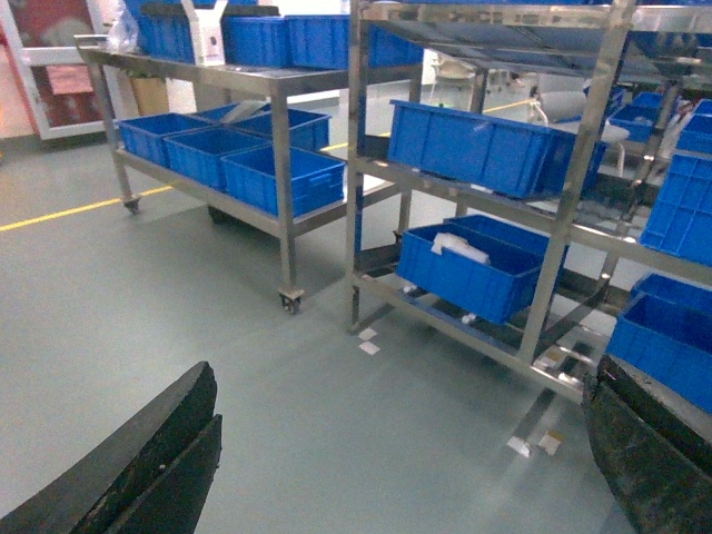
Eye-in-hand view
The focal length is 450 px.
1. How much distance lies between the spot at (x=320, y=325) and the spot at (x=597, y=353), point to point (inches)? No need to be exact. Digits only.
41
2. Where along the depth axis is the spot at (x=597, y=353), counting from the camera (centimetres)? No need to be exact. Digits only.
164
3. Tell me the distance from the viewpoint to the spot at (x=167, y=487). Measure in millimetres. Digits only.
81
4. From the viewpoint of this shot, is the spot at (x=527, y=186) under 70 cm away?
Nope
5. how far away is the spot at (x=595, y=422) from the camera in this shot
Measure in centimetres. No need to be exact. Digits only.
10
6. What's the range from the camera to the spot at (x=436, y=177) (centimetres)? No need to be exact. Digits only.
126
